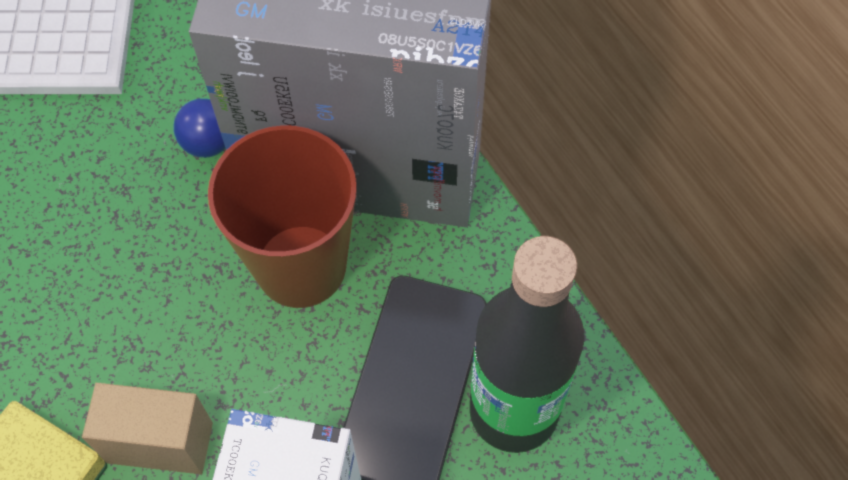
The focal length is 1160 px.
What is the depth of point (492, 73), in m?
1.686
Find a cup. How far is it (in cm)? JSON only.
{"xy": [287, 211], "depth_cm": 80.3}
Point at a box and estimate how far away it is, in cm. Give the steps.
Pixel: (148, 428)
Opposite edges: (86, 421), (209, 435)
Span in the image = sqrt((209 - 86)^2 + (435 - 421)^2) = 124 px
Actual span ≈ 8.0 cm
Depth = focal length * actual span / span in the image = 1160 * 8.0 / 124 = 74.8 cm
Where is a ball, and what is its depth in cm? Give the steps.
Pixel: (198, 129)
Opposite edges: (187, 103), (205, 157)
Span in the image = sqrt((205 - 187)^2 + (157 - 103)^2) = 57 px
Actual span ≈ 4.0 cm
Depth = focal length * actual span / span in the image = 1160 * 4.0 / 57 = 81.4 cm
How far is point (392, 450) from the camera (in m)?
0.747
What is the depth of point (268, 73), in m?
0.682
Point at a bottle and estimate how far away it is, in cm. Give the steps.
Pixel: (527, 350)
Opposite edges: (476, 337), (581, 352)
Span in the image = sqrt((581 - 476)^2 + (352 - 337)^2) = 106 px
Actual span ≈ 5.8 cm
Depth = focal length * actual span / span in the image = 1160 * 5.8 / 106 = 63.5 cm
